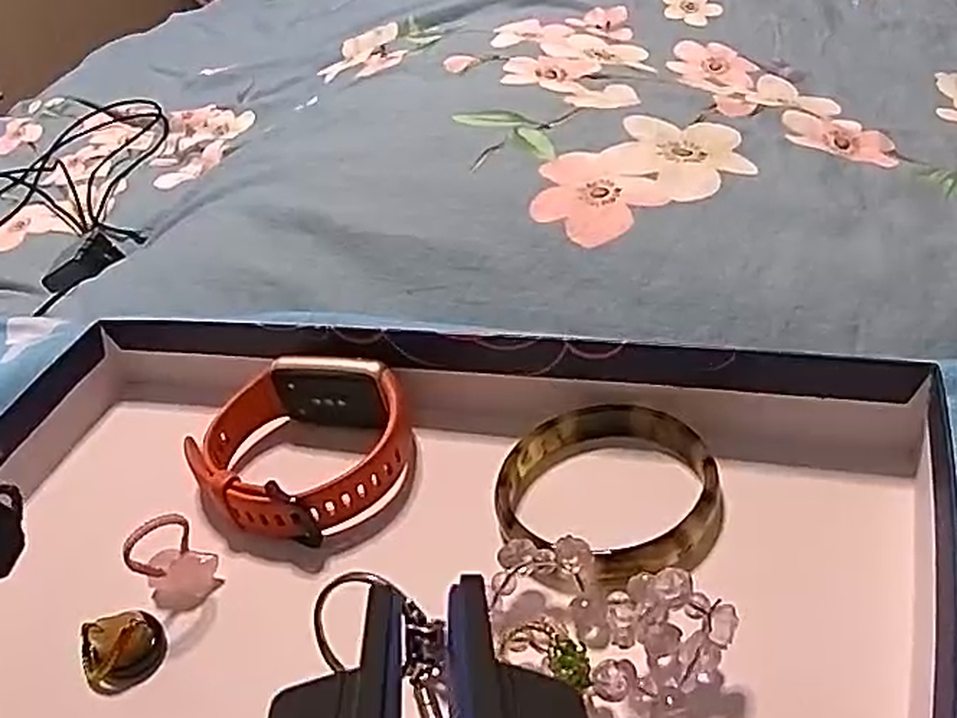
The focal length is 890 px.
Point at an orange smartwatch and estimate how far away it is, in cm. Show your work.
Pixel: (343, 394)
Endpoints: (226, 520), (392, 375)
Span in pixels = √((392 - 226)² + (520 - 375)²) = 220 px
Physical span ≈ 6.7 cm
Distance from the camera = focal length × physical span / span in pixels = 890 × 6.7 / 220 = 27.1 cm
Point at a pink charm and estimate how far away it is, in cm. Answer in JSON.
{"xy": [183, 577], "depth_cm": 24.7}
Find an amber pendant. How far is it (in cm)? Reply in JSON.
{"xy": [120, 642], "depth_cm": 22.8}
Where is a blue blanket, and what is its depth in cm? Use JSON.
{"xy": [800, 82], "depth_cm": 65.2}
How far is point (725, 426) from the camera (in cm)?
24.3
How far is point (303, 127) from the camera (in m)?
0.660
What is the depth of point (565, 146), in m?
0.532
